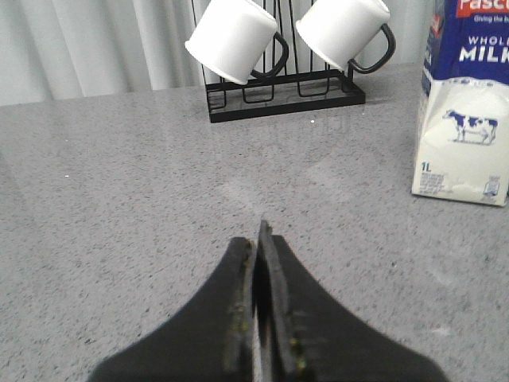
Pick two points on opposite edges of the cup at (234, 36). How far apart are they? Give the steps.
True size ≈ 12.5 cm
Endpoints: (202, 17), (282, 66)
Size in pixels = √((282 − 202)² + (66 − 17)²) = 94 px
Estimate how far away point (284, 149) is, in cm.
47.2
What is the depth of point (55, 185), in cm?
44.3
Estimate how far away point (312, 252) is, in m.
0.316
